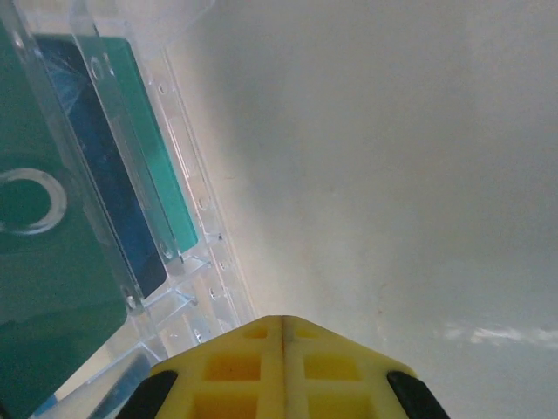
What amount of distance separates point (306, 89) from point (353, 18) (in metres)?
0.025

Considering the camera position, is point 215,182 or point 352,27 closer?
point 352,27

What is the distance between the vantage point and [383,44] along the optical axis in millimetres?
85

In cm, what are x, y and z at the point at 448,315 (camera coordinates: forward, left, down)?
(10.1, -5.1, 3.1)

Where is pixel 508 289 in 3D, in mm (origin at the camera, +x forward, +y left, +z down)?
(85, -58, 20)

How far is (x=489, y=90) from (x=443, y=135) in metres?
0.014

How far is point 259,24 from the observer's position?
0.366 ft

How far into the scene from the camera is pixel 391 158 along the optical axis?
0.314 ft

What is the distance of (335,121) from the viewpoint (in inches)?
4.12

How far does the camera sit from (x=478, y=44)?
71 millimetres

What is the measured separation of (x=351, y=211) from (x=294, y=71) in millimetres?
49

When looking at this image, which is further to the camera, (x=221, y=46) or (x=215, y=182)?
(x=215, y=182)

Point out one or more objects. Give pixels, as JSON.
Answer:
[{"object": "rack", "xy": [202, 288]}]

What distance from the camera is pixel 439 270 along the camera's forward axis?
3.84 inches

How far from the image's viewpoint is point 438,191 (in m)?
0.089

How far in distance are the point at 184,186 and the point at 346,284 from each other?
9.7 cm

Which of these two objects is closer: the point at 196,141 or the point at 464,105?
the point at 464,105

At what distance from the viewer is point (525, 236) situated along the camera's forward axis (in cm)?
7.8
